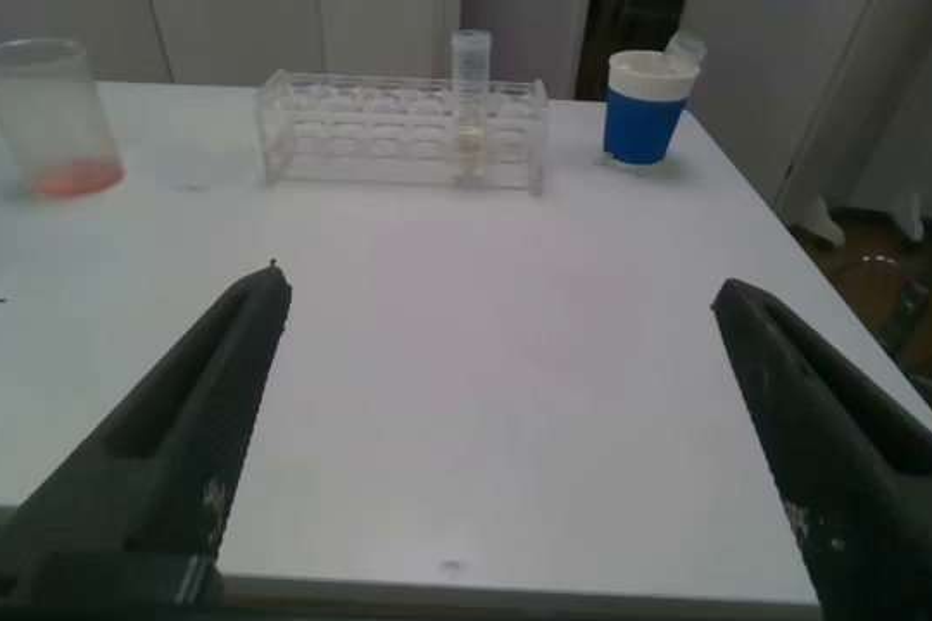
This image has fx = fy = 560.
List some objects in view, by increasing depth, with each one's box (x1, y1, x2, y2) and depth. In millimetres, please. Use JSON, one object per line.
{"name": "clear plastic test tube", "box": [450, 29, 492, 179], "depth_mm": 425}
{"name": "blue and white cup", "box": [604, 52, 699, 166], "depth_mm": 473}
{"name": "clear plastic test tube", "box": [664, 29, 708, 67], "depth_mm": 475}
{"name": "clear test tube rack", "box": [255, 71, 549, 195], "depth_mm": 496}

